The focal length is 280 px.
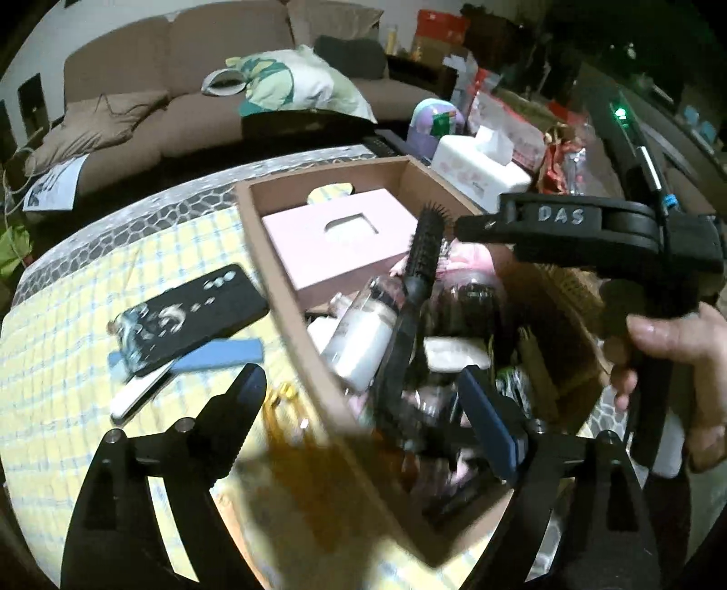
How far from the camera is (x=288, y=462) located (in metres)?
0.193

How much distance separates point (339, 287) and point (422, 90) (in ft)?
4.455

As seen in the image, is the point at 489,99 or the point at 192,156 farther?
the point at 192,156

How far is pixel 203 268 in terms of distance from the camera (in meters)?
0.297

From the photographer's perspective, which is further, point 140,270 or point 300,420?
point 140,270

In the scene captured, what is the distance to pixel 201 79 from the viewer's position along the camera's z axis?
0.843 meters

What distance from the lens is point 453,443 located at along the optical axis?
158mm

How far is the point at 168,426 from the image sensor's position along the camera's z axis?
0.185 m

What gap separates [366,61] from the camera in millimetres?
1063

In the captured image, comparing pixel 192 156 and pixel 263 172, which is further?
pixel 192 156

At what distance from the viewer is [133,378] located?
0.184 metres

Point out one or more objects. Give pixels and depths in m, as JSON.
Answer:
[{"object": "white file", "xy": [141, 395], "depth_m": 0.181}, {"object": "open cardboard box", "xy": [291, 313], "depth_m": 0.176}, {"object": "gold clip", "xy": [286, 395], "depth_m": 0.225}, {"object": "white bottle", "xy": [363, 345], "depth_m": 0.211}, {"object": "black patterned case", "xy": [191, 313], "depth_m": 0.233}, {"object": "pink box", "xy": [345, 245], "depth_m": 0.289}]

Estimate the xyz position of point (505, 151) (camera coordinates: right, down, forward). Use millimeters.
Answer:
(240, -239, 381)

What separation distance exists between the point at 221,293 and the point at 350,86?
35.13 inches

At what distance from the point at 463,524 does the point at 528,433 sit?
0.353ft

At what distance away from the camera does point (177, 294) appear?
0.241 m

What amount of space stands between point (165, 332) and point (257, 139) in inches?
31.83

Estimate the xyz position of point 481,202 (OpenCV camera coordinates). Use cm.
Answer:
(20.1, -15.3, 42.3)
